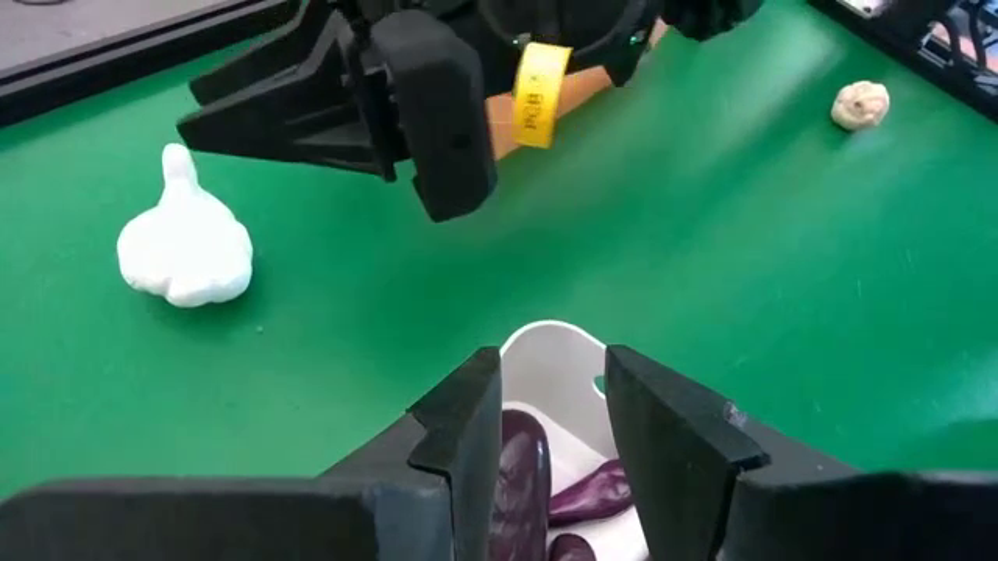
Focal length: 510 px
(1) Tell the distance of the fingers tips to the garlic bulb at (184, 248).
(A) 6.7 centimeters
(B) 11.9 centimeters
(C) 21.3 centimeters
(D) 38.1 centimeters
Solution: C
